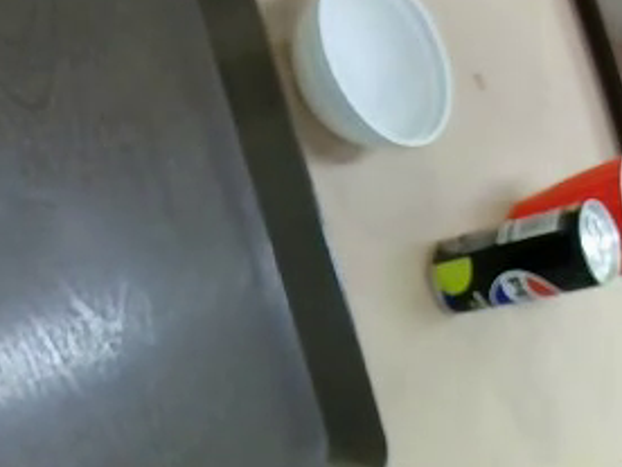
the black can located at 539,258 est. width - 4.8 cm
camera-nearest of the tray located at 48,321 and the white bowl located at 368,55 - The tray
